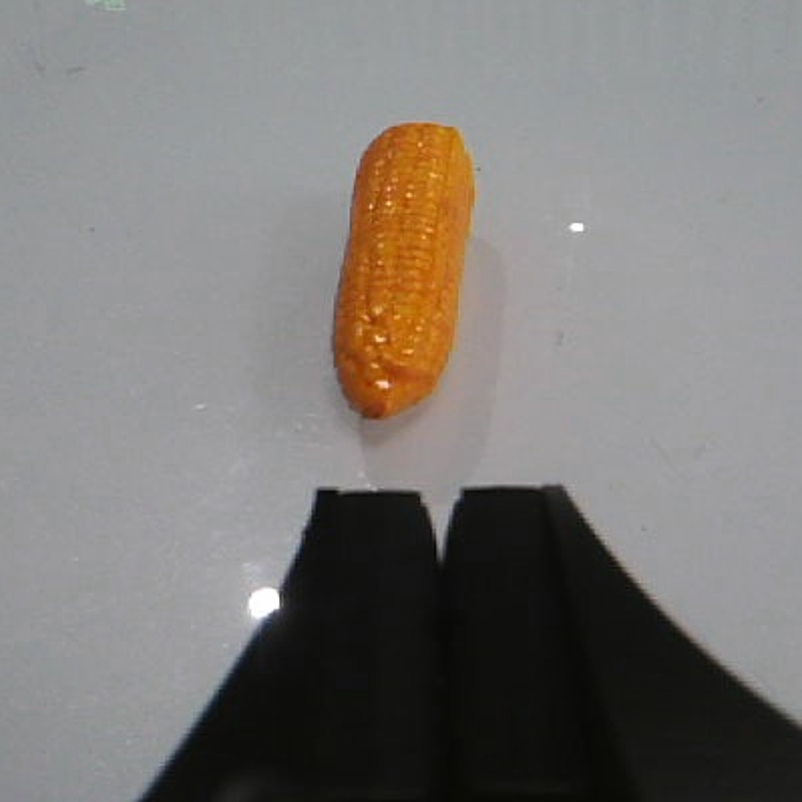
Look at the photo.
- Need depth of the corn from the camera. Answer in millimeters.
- About 336 millimeters from the camera.
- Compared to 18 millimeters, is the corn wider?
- Yes.
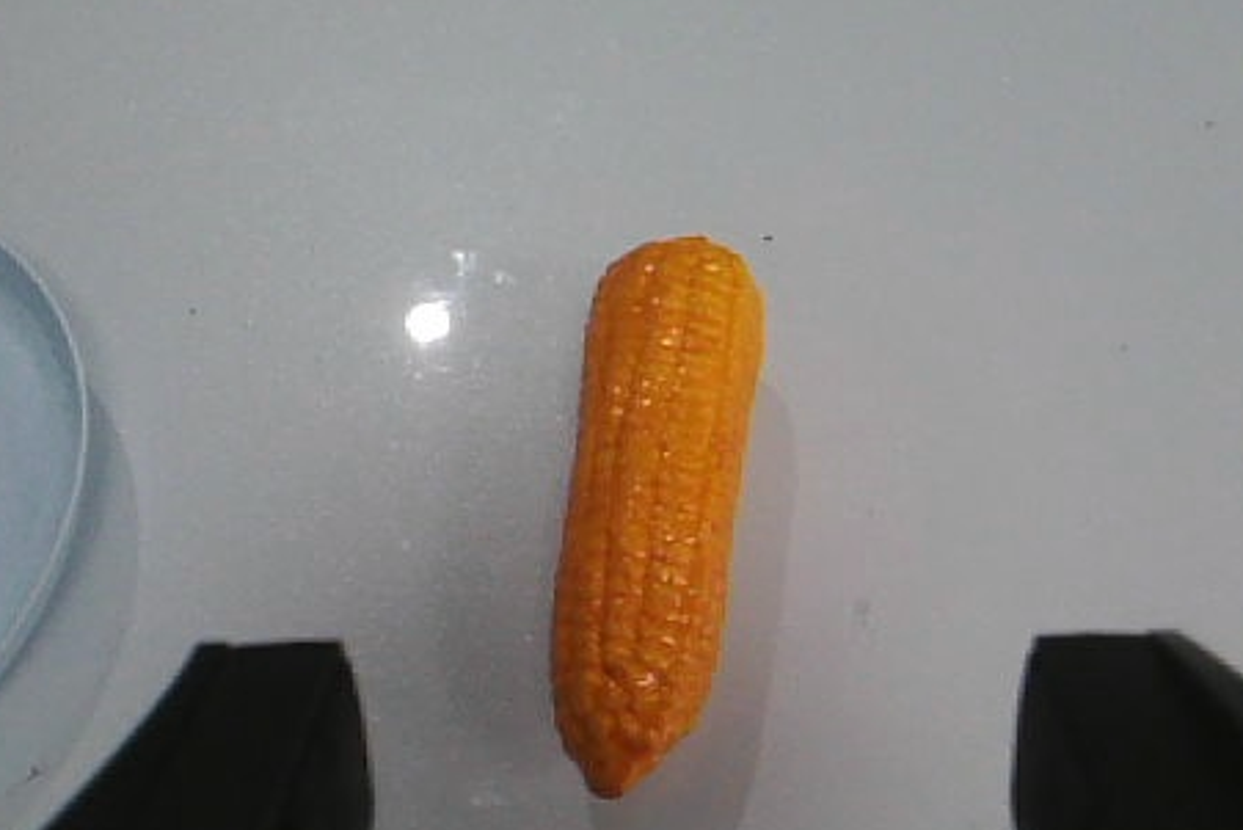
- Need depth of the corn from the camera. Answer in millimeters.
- About 322 millimeters from the camera.
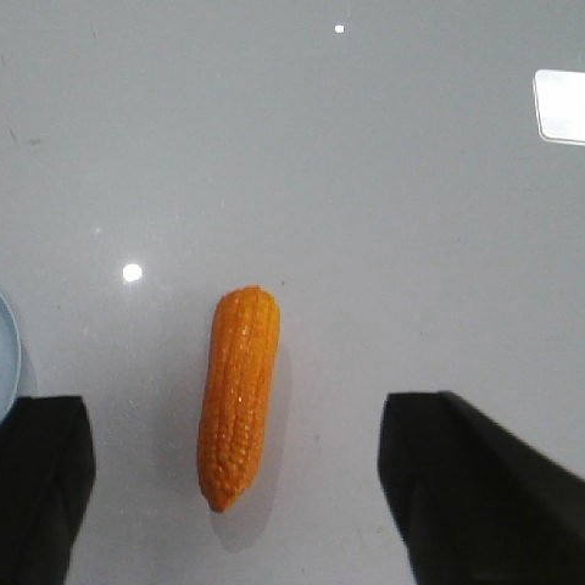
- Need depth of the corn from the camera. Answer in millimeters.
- About 370 millimeters from the camera.
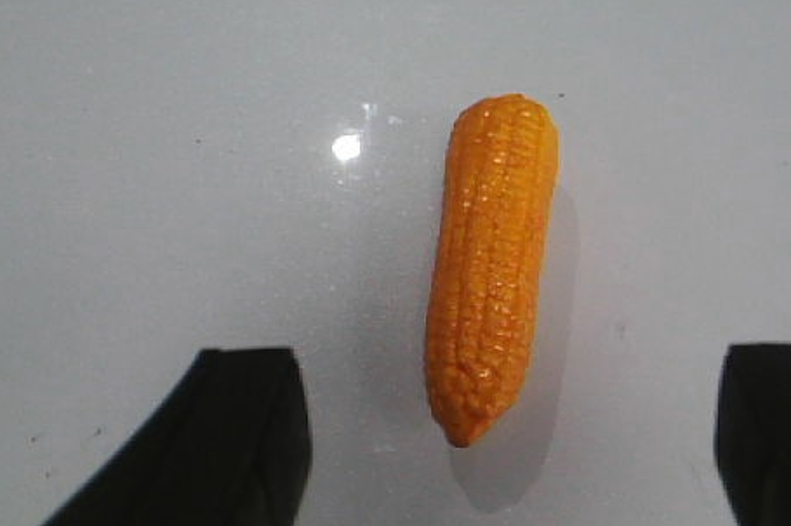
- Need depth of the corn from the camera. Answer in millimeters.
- About 322 millimeters from the camera.
